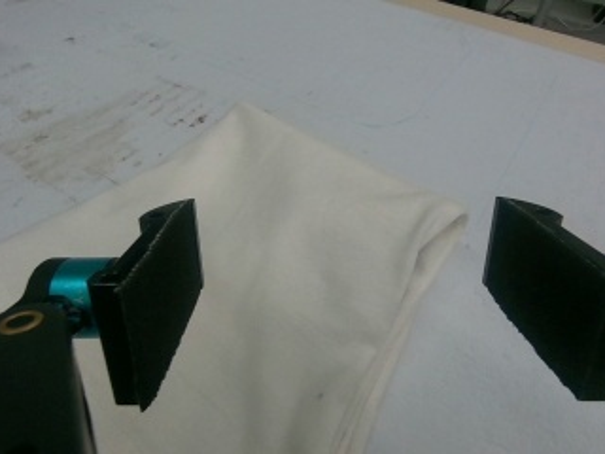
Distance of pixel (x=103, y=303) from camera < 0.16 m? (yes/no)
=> Yes.
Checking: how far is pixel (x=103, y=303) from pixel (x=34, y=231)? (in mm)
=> 180 mm.
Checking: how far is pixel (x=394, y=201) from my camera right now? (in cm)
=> 23.5 cm.
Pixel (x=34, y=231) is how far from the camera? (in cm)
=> 21.4 cm.
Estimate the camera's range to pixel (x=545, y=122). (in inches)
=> 11.3 in.
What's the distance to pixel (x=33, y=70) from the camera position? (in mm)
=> 328 mm.
